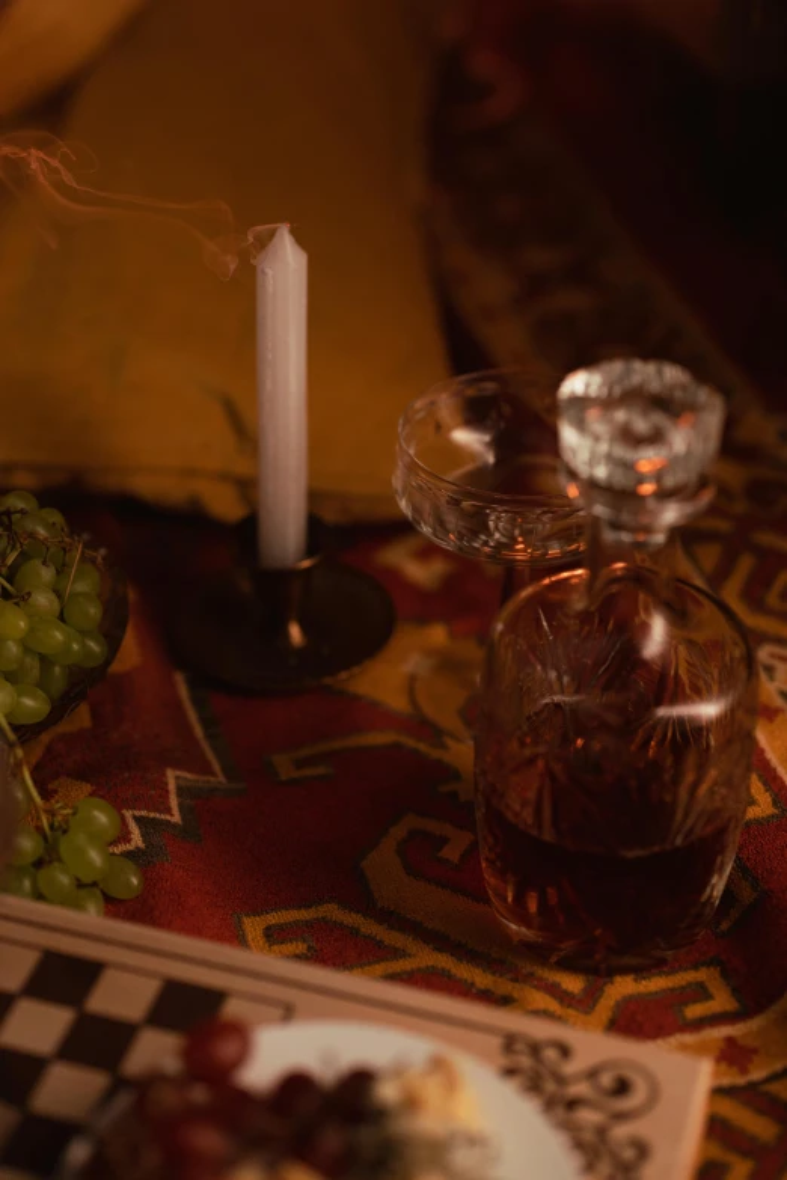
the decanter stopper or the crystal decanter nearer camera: the decanter stopper
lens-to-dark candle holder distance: 0.982 m
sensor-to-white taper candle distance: 0.937 m
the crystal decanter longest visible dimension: 0.229 m
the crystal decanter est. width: 0.103 m
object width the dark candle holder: 0.102 m
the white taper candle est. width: 0.020 m
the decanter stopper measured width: 0.056 m
